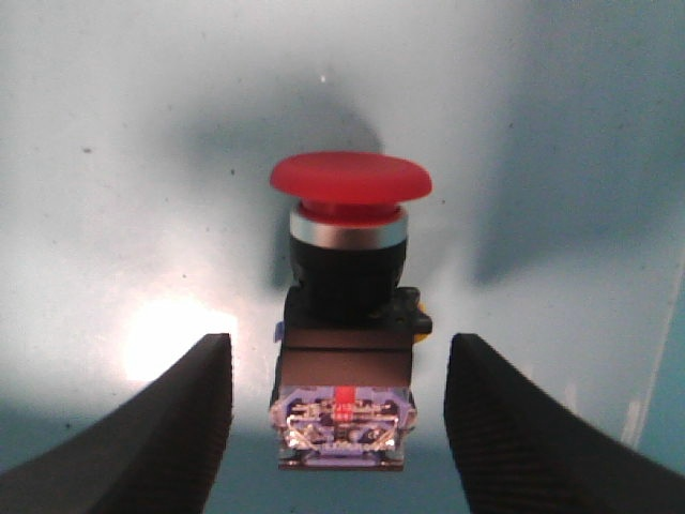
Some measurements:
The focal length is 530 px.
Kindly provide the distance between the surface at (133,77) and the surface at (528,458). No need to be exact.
5 inches

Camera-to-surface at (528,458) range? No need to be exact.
3 inches

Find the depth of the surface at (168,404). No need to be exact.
3 inches

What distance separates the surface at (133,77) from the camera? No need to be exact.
6 inches

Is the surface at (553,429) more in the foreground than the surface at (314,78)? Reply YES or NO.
YES

